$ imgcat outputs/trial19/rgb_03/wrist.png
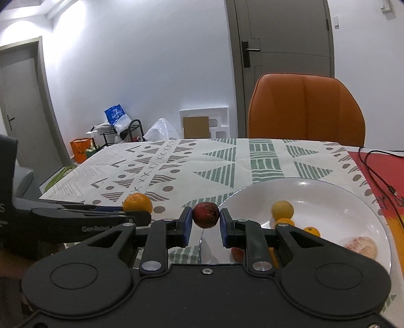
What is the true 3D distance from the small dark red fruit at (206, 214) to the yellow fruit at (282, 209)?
13cm
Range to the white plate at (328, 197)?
21cm
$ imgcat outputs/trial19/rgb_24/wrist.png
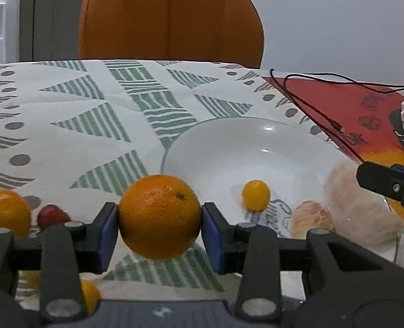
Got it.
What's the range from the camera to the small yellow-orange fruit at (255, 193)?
27cm
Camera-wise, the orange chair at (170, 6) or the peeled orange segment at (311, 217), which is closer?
the peeled orange segment
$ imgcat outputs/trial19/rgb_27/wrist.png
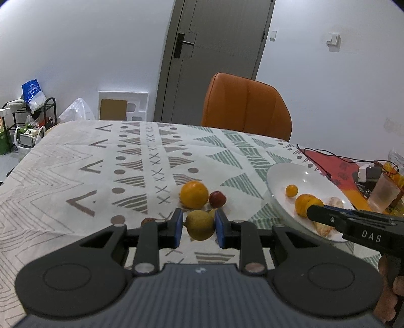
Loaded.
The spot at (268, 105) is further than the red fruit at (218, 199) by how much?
56cm
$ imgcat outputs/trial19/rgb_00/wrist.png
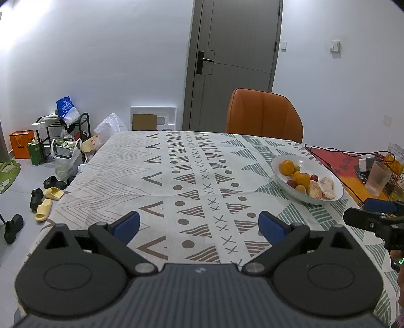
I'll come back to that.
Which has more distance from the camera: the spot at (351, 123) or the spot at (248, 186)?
the spot at (351, 123)
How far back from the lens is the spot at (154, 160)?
47cm
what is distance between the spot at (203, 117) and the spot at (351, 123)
139cm
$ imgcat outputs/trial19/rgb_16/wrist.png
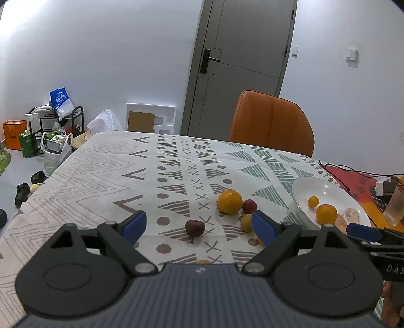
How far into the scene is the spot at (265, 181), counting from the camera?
40cm
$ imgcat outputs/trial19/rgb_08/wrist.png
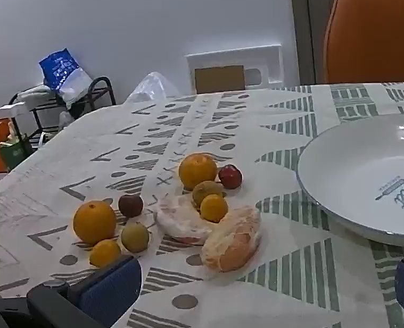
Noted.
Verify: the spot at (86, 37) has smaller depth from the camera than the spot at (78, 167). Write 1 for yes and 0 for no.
0
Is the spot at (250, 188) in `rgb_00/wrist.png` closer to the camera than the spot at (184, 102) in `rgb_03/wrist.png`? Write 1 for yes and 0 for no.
1
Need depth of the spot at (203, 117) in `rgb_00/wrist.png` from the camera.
188cm
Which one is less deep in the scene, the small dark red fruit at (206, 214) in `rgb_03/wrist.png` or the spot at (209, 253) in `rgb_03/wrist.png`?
the small dark red fruit at (206, 214) in `rgb_03/wrist.png`
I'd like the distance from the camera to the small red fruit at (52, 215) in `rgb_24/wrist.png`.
21cm
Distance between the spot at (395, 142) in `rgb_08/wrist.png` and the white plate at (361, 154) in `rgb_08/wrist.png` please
4cm
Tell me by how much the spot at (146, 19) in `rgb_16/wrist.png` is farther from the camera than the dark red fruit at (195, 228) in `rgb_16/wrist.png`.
97cm
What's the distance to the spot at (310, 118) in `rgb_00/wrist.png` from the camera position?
124cm
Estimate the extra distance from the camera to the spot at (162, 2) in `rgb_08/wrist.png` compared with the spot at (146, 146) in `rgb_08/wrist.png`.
131cm
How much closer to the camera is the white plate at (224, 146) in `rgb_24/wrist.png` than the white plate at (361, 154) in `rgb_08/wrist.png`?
7cm
